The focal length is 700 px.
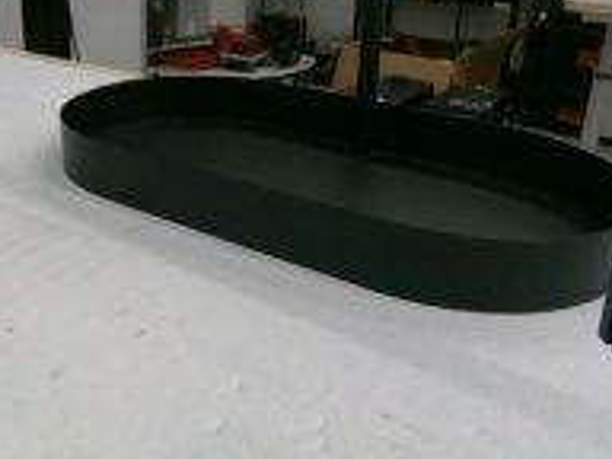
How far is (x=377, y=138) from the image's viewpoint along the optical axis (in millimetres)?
413

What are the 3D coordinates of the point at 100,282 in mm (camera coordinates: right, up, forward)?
(-79, -20, 261)

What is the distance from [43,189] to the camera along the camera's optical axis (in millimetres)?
338

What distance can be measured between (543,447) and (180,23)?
335.7 cm

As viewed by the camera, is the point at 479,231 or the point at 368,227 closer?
the point at 368,227

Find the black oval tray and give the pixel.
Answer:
(358, 196)

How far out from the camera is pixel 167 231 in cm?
30.6

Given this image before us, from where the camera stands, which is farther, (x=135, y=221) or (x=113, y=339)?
(x=135, y=221)

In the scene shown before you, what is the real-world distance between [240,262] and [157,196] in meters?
0.06

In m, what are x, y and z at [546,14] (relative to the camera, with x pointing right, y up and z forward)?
(0.889, 0.812, 2.702)

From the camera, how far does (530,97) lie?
2830 millimetres

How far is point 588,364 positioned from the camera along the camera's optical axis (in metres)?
0.24

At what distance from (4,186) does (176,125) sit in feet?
0.45

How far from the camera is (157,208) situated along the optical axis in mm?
315

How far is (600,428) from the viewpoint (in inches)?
8.39

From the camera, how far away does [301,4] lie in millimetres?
3533

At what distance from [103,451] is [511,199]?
10.05 inches

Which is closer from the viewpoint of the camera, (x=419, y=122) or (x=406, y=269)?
(x=406, y=269)
